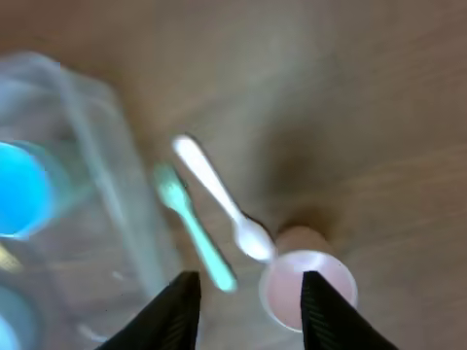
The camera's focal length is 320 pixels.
Horizontally in the photo, is the path from the pink cup to the teal spoon at (191, 228) to the right or to the left?
left
Seen in this image, does the gripper lie left or right of the white spoon at (219, 198)?
right
The pink cup won't move. To reach it, does the white spoon at (219, 198) go up or down in the image?
down
In screen terms, is the teal spoon at (191, 228) up or down from the pink cup?
up
